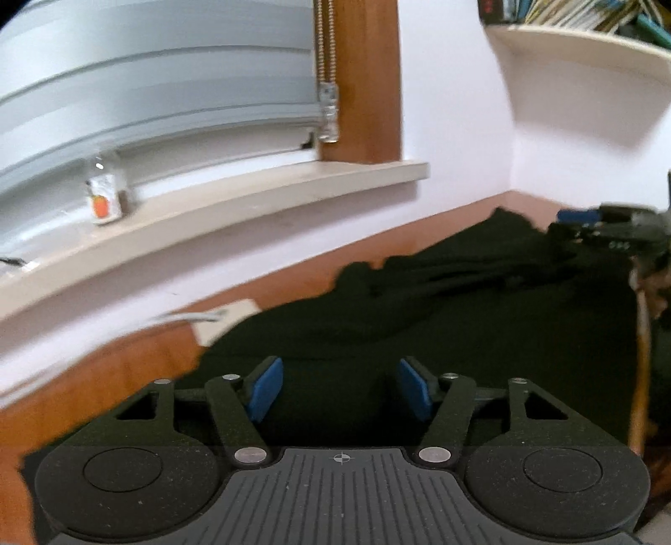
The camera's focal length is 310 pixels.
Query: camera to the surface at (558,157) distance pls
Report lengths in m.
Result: 0.707 metres
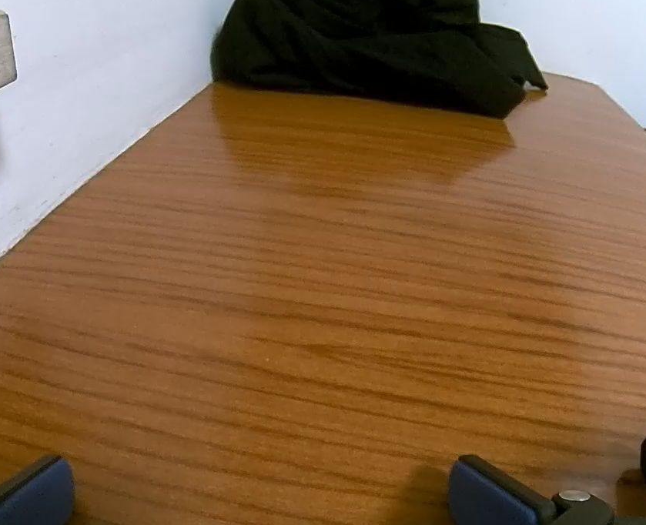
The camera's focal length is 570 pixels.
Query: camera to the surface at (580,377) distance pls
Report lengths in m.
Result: 0.210 metres
